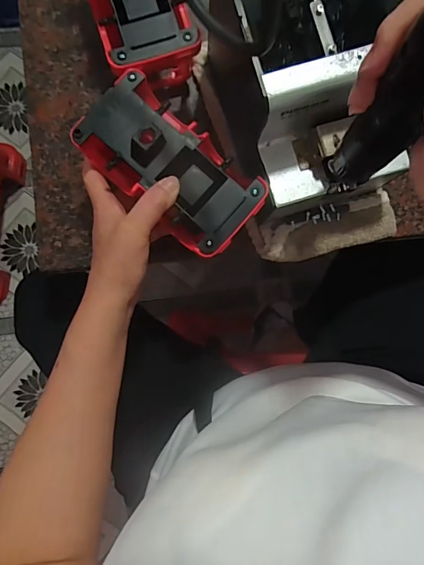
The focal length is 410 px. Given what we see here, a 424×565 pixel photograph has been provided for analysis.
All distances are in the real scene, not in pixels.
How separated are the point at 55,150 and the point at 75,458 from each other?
0.29 meters

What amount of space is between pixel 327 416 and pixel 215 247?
0.15 m

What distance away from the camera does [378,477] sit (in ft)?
0.57

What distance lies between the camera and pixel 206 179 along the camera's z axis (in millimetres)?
333

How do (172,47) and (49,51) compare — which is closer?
(172,47)

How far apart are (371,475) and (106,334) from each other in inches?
8.35

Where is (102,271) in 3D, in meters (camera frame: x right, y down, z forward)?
(-0.086, -0.009, 0.319)

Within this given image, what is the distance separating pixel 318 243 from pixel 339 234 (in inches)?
0.86

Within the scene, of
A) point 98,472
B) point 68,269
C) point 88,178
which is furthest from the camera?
point 68,269

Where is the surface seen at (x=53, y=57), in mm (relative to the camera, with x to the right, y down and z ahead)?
(-161, -228, 413)

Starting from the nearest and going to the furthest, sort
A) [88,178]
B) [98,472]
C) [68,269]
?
[98,472], [88,178], [68,269]

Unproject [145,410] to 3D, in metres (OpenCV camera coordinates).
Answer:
(-0.071, 0.137, 0.434)

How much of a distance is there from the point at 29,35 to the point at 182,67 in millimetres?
161

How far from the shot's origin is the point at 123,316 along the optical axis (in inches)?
13.01

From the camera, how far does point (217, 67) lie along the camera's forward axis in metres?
0.39

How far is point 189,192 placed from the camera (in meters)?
0.33

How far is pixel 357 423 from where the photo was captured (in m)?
0.21

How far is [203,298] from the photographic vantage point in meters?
1.09

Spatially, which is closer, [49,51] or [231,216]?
[231,216]

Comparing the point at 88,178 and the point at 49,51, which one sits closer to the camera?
the point at 88,178

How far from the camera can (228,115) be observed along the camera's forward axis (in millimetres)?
401

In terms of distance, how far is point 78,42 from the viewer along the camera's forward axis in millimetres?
416

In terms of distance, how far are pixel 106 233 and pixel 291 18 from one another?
0.750ft
